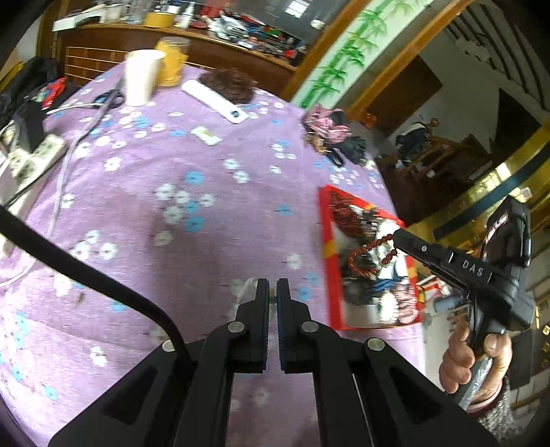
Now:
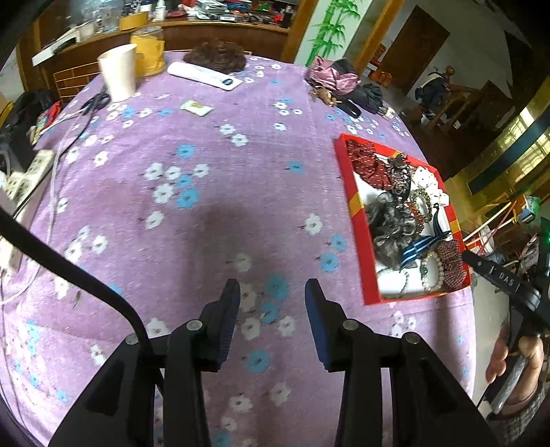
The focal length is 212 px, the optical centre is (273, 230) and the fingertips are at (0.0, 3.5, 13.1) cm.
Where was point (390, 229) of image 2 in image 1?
[356, 272]
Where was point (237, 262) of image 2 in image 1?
[232, 286]
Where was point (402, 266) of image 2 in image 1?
[362, 303]
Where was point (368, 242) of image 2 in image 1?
[336, 281]
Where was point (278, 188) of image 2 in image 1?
[269, 227]
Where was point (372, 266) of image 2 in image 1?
[338, 300]
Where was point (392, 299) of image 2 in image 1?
[352, 328]
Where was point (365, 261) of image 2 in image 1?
[333, 296]
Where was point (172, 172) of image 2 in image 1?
[181, 196]
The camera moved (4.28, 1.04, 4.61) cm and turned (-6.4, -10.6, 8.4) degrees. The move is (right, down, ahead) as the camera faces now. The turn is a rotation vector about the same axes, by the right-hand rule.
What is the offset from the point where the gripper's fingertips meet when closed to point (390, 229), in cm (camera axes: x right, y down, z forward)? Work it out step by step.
Same point in image 1: (356, 272)
Lens distortion: too large to triangulate
Estimated depth ≈ 22.2 cm
Right of the camera ≈ 13.7 cm
Down from the camera ≈ -0.1 cm
From the fingertips = (right, down, depth) − fingertips = (13.7, -0.1, 22.2) − (0.0, 3.5, 13.1) = (13.7, -3.6, 9.1) cm
If I closed now, would that point be between the fingertips? no
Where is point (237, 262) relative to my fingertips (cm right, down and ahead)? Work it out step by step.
Same point in image 1: (232, 286)
Lens distortion: small
Without the rotation = (232, 286) rotated by (6.4, 10.6, -8.4) degrees = (279, 263)
Disparity in x = 279 − 237 = 42 px
Pixels from centre = 279 − 273 = 6 px
Depth = (focal length × move right − pixels from centre × move ahead) ÷ disparity = (212 × 4.28 − 6 × 4.61) ÷ 42 = (907.36 − 27.66) ÷ 42 = 879.7 ÷ 42 = 20.9 cm
Right of the camera = (x − centre x) × depth ÷ focal length = (237 − 273) × 20.9 ÷ 212 = -3.5 cm
Down from the camera = (y − centre y) × depth ÷ focal length = (262 − 230) × 20.9 ÷ 212 = 3.2 cm
From the fingertips = (right, down, depth) − fingertips = (-3.5, 3.2, 20.9) − (0.0, 3.5, 13.1) = (-3.5, -0.3, 7.8) cm
If I closed now, would that point be between the fingertips? no
